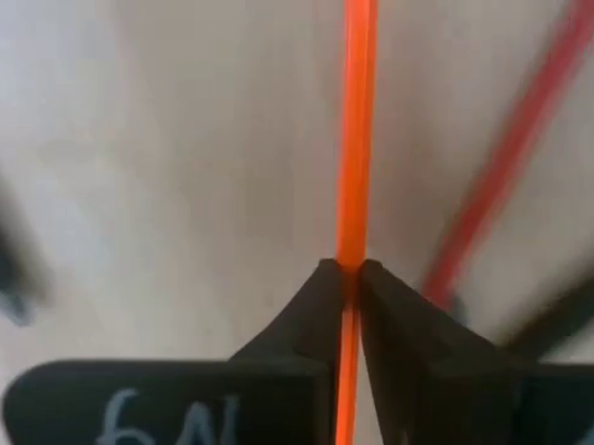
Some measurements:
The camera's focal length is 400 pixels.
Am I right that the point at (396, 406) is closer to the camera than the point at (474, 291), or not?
Yep
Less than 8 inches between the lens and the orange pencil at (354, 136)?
Yep
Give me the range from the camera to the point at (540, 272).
4.2 inches
